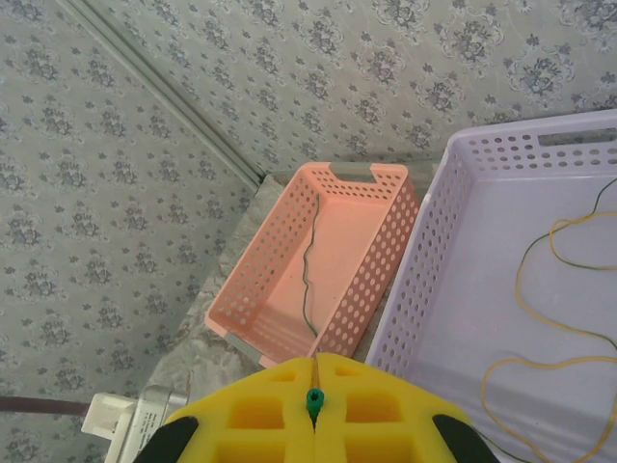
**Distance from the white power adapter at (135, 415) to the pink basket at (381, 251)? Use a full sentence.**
The distance from the pink basket at (381, 251) to the white power adapter at (135, 415) is 13.1 inches.

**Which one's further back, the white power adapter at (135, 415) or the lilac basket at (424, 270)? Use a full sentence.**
For the white power adapter at (135, 415) versus the lilac basket at (424, 270), the deeper object is the lilac basket.

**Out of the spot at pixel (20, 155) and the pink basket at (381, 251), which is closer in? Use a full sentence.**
Comparing the spot at pixel (20, 155) with the pink basket at (381, 251), the nearer to the camera is the pink basket at (381, 251).

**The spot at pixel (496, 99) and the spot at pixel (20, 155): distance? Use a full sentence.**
The Euclidean distance from the spot at pixel (496, 99) to the spot at pixel (20, 155) measures 27.2 inches.

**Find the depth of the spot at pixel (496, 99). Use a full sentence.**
From the lens, the spot at pixel (496, 99) is about 18.2 inches away.

